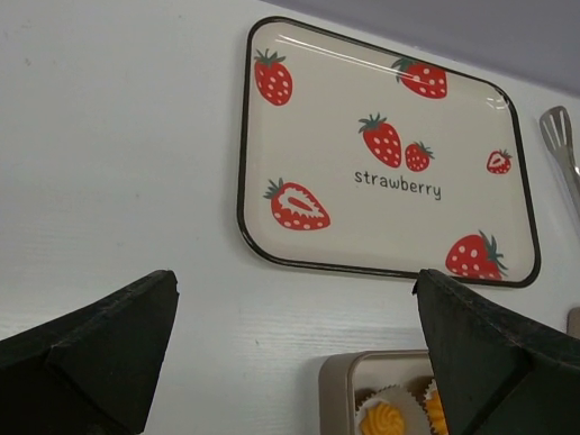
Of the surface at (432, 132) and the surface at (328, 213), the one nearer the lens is the surface at (328, 213).
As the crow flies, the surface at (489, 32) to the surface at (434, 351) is 20.5 inches.
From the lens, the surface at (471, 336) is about 3.8 inches away.
